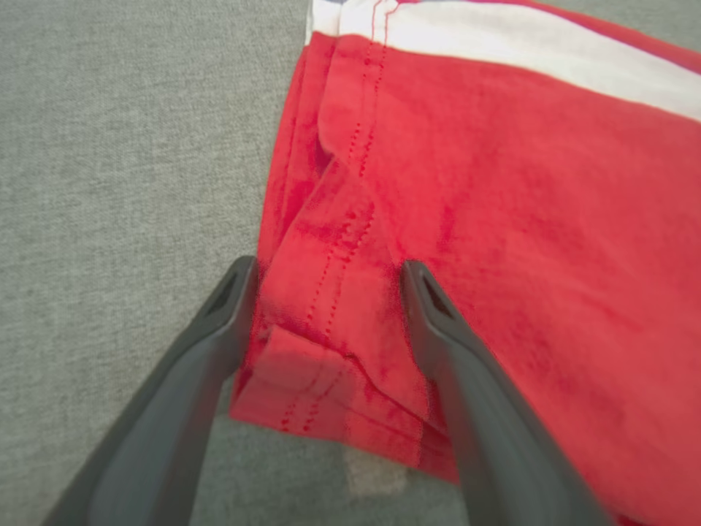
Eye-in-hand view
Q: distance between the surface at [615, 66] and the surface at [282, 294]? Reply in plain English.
151 millimeters or so.
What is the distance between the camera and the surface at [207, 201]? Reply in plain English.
Around 100 millimeters.
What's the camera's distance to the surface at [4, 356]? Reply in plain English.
Roughly 77 millimeters from the viewpoint.
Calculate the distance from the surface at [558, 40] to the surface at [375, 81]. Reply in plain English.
That's roughly 76 millimeters.
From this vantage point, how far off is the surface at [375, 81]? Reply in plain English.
The depth is 121 millimeters.
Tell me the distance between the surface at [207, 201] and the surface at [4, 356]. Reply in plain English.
I'd say 63 millimeters.
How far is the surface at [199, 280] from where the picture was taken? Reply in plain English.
Depth: 92 millimeters.
